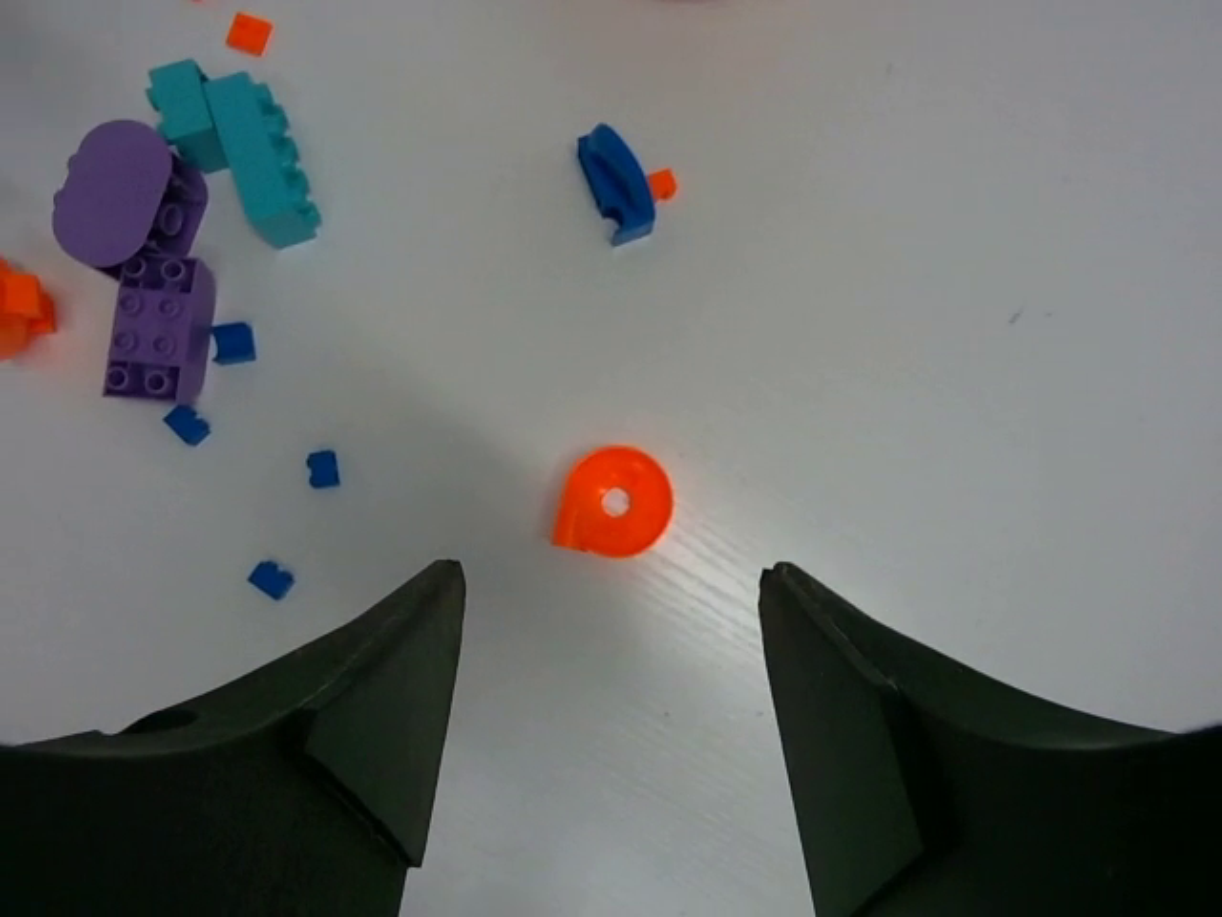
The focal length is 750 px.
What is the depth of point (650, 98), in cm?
35.1
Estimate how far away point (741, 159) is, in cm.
35.1
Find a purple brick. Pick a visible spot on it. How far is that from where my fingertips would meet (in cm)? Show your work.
Where the fingertips would meet: pixel (610, 577), depth ≈ 14.9 cm
Purple brick: pixel (167, 295), depth ≈ 31.2 cm
Forward = object depth − fingertip depth = 31.2 − 14.9 = 16.3 cm
Right of the fingertips ≈ -18.9 cm
Down from the fingertips ≈ -9.4 cm
Total distance = √(forward² + right² + down²) = √(16.3² + (-18.9)² + (-9.4)²) = 26.7 cm
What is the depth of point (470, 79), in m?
0.346
